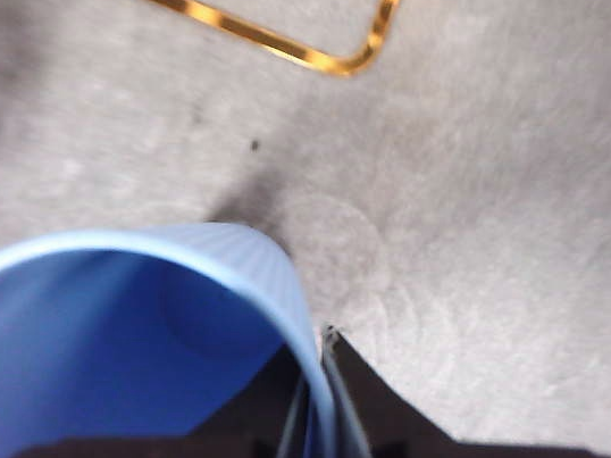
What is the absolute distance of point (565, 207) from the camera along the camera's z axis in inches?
7.33

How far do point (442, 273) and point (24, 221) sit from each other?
0.17m

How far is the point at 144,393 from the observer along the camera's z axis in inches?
6.66

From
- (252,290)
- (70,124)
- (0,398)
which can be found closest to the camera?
(252,290)

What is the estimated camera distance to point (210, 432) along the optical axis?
0.08 metres

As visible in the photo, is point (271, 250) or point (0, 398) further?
point (271, 250)

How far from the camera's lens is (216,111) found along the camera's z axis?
0.20 meters

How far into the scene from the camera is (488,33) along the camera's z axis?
7.18 inches

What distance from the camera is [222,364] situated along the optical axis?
0.20 metres

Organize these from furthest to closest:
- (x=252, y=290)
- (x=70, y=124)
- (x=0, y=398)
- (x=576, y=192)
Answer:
(x=70, y=124), (x=576, y=192), (x=0, y=398), (x=252, y=290)

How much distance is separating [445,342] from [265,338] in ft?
0.23

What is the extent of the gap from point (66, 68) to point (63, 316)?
0.11 m

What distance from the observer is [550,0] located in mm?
178

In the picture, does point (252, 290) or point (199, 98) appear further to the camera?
point (199, 98)

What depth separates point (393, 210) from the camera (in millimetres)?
195

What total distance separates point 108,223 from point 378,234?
110 mm

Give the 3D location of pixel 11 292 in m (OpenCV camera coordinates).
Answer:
(-0.069, 0.015, 0.123)

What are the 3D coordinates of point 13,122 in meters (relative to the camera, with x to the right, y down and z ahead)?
(-0.118, -0.043, 0.213)

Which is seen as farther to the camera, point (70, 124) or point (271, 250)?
point (70, 124)

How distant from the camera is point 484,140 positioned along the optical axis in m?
0.19

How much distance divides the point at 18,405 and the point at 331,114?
0.444ft

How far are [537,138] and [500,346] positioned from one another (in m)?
0.08

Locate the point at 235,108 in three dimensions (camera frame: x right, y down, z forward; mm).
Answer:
(-27, -46, 199)
